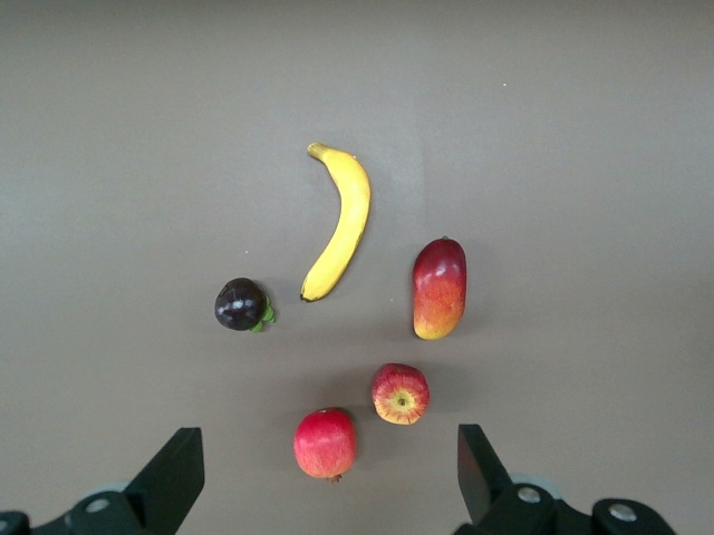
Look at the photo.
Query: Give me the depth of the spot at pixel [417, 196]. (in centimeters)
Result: Around 53.4 centimeters.
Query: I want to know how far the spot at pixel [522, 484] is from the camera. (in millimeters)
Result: Around 112 millimeters.
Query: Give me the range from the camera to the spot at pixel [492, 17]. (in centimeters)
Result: It's about 51.2 centimeters away.
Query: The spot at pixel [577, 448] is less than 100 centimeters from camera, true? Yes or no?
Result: Yes.
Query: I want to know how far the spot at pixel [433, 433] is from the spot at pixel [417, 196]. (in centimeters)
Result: Approximately 30.6 centimeters.
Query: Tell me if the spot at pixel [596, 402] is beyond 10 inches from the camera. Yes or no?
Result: Yes.
